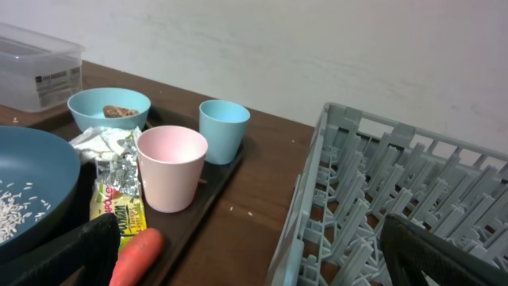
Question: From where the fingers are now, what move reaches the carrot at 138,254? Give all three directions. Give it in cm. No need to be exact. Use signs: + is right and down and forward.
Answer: [-10, 12, 9]

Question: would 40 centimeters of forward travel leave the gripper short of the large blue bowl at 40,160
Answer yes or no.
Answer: no

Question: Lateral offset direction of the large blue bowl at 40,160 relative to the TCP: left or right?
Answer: left

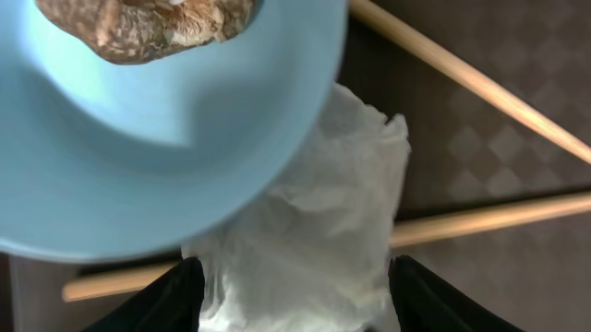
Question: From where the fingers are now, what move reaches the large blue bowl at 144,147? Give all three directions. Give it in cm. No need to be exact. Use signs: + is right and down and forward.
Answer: [-5, -3, 3]

